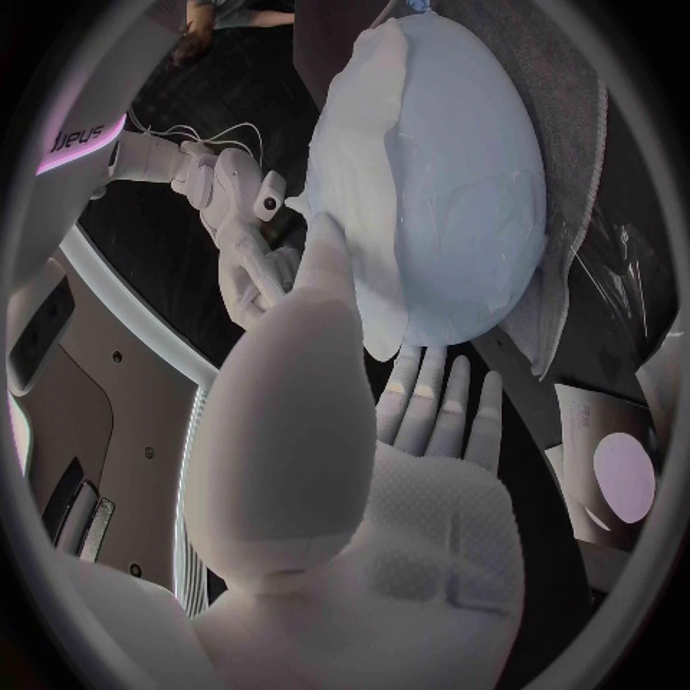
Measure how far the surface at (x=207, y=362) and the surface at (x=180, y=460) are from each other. Roughly 66.2 cm in a straight line.
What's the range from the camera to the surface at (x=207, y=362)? 134.3 cm from the camera.
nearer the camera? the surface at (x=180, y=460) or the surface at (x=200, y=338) Looks like the surface at (x=180, y=460).
